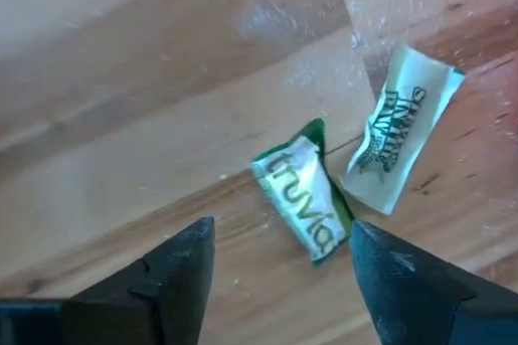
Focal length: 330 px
(1) Listing them left to right as the camera sees them, which should I name first, the green-and-white Truvia sachet at (423, 81) or the green sachet at (290, 172)?
(a) the green-and-white Truvia sachet (b) the green sachet
Solution: (b)
(2) Pushing the green-and-white Truvia sachet at (423, 81) over toward the green sachet at (290, 172): left or right, camera view?
(a) left (b) right
Solution: (a)
(3) Ranking the objects by how close they appear to the image's bottom edge, closest first, does the green-and-white Truvia sachet at (423, 81) rank above the green sachet at (290, 172)?
(a) yes (b) no
Solution: (b)
(4) If you read the image row by row starting at the top edge, which of the green-and-white Truvia sachet at (423, 81) or the green sachet at (290, 172) comes up first?
(a) the green-and-white Truvia sachet (b) the green sachet
Solution: (a)
